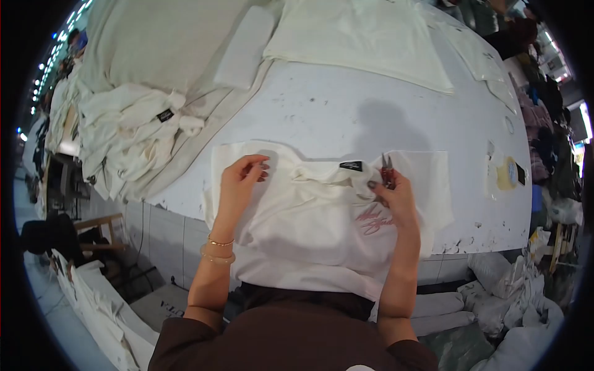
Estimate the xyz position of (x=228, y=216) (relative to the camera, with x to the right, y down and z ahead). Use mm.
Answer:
(-127, 51, 292)

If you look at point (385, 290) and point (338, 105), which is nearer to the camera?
point (385, 290)

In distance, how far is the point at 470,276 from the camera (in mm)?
1052

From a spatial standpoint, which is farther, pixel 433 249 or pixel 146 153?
pixel 433 249

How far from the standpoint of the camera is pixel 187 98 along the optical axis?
377mm

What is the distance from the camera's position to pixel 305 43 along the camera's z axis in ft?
1.37

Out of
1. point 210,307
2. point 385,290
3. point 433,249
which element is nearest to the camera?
point 210,307

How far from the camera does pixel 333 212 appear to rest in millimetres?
377

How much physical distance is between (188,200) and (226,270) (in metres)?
0.20

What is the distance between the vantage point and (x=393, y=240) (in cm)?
38.1

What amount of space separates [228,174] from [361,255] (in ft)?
1.04

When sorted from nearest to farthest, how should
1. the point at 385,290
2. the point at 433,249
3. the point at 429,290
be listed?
the point at 385,290, the point at 433,249, the point at 429,290

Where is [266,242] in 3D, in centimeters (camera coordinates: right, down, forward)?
(-8.3, 12.1, 38.2)

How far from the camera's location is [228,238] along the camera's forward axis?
0.964ft

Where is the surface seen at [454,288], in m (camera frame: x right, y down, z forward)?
(1.169, 0.815, 0.980)

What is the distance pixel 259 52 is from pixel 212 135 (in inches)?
10.03

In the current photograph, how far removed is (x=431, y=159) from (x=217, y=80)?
1.873ft

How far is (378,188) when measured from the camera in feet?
1.12

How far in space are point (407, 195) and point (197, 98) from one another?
0.53m

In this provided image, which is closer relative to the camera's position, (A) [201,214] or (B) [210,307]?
(B) [210,307]

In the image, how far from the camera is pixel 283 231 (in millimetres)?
374

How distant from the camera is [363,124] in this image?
1.347ft

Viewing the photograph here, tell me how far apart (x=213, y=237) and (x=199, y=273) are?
3.43 inches
